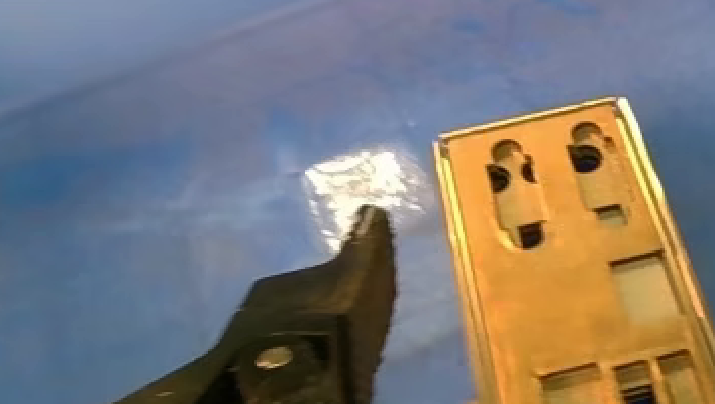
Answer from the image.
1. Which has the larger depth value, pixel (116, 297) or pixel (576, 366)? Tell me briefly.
Pixel (116, 297), I'd say.
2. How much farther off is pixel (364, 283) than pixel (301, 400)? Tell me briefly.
Something like 3.0 cm.
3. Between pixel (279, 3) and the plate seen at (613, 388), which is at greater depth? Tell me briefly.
Pixel (279, 3) is further away.
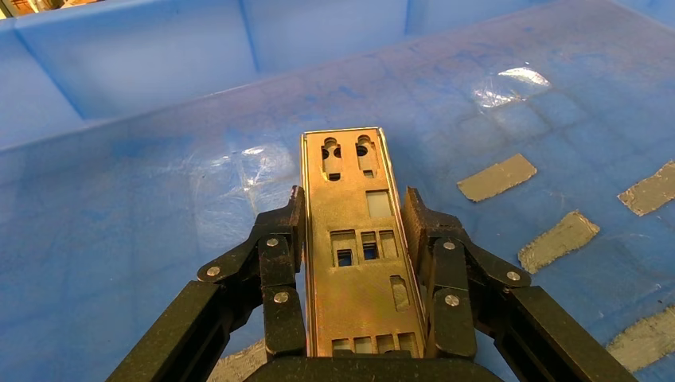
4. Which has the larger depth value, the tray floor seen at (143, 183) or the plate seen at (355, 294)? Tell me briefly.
The tray floor, I'd say.
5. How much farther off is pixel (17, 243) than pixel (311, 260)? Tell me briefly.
Something like 4.4 cm.
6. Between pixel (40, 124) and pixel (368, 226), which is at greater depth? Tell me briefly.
Pixel (40, 124) is further away.
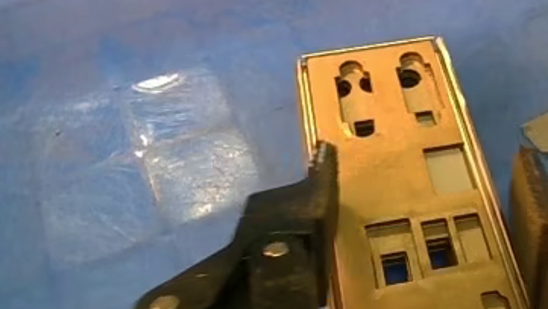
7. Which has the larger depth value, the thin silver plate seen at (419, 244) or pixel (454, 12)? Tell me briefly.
Pixel (454, 12), I'd say.
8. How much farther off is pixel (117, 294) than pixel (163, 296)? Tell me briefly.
Something like 7.7 cm.
